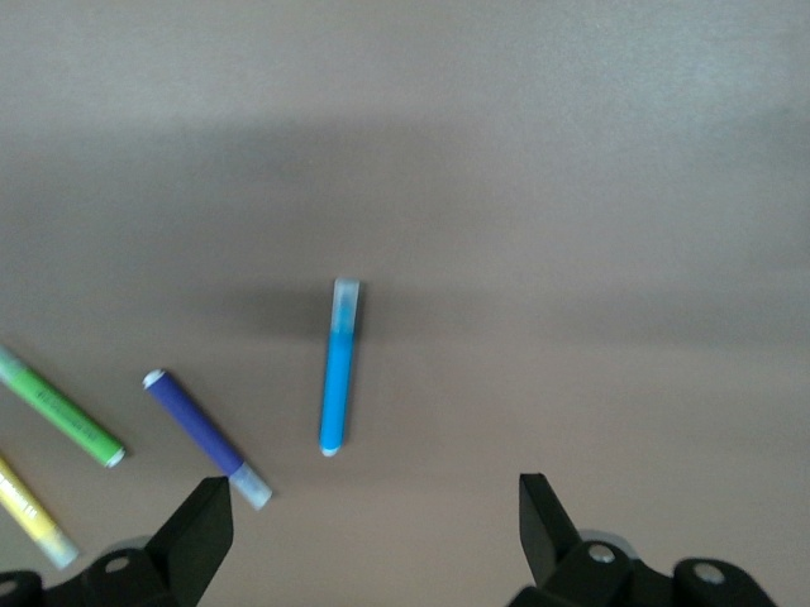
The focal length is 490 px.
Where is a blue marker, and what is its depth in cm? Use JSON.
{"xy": [158, 382], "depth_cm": 35.1}
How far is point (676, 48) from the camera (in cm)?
25.1
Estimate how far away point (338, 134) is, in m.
0.285
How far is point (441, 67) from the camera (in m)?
0.266
